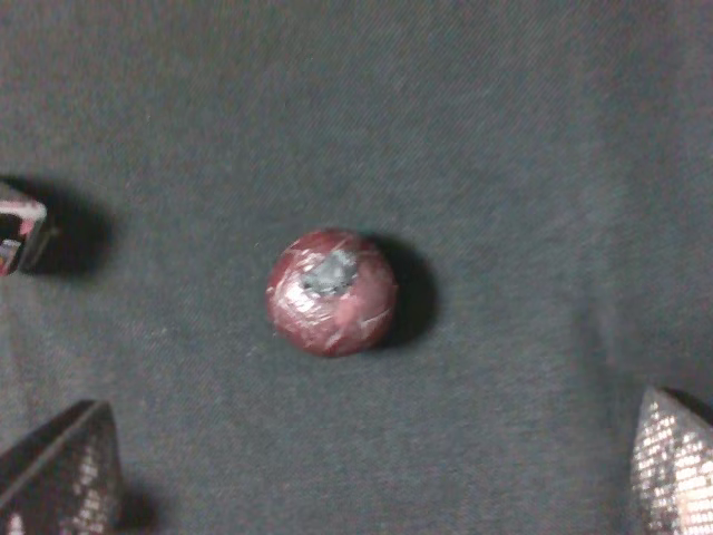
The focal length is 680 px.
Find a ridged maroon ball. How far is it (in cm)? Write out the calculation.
Location: (330, 292)
Opposite edges: (270, 279), (393, 306)
Apparent size = sqrt((393 - 270)**2 + (306 - 279)**2) = 126 px
True size ~ 5.6 cm
Distance from the camera = focal length * true size / apparent size = 680 * 5.6 / 126 = 30.2 cm
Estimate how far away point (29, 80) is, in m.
0.355
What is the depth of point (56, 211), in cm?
35.6
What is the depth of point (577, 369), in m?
0.330
